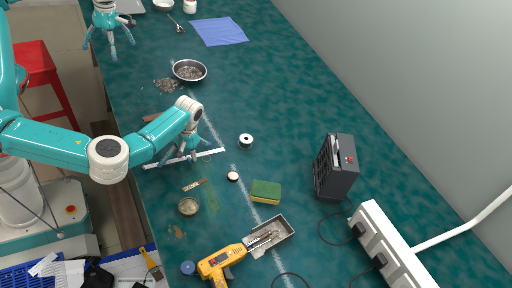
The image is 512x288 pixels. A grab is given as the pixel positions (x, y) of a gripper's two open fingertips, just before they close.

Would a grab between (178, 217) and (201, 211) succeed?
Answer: Yes

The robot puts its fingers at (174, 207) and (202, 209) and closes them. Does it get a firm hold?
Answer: Yes

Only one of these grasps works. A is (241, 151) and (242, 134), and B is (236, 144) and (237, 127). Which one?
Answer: A

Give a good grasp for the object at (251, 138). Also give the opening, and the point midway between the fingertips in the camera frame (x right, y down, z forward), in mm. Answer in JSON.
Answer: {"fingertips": [[235, 140], [255, 145]], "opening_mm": 72, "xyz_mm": [-38, -4, 1364]}

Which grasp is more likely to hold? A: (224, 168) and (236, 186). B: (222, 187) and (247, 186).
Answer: A

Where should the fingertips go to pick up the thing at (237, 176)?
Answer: [[223, 174], [242, 178]]

